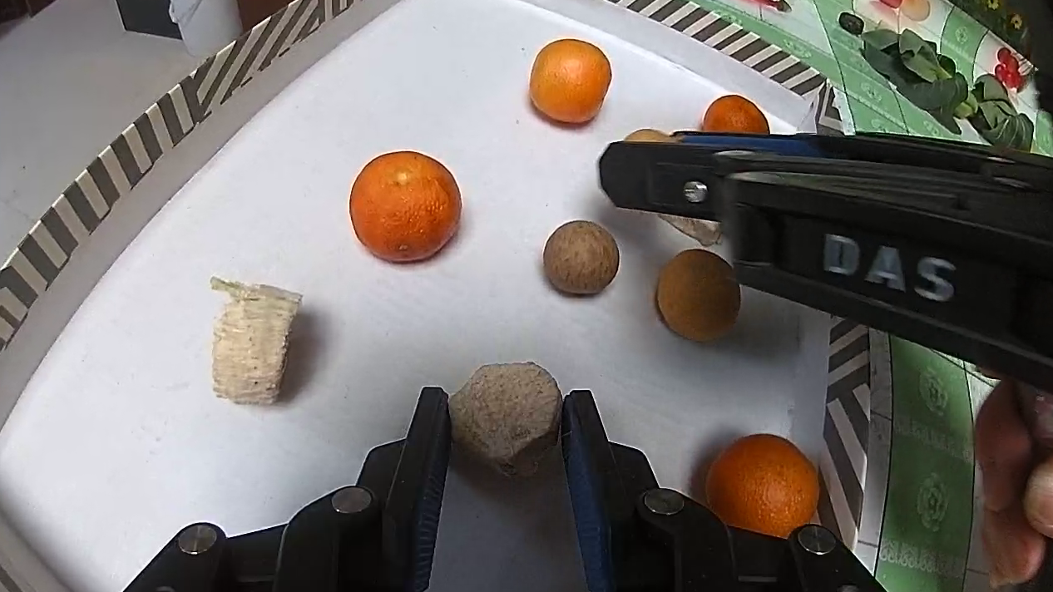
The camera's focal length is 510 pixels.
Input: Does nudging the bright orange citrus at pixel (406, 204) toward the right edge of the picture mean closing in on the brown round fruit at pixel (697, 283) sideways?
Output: Yes
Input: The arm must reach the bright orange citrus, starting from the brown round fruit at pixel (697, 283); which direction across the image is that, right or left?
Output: Left
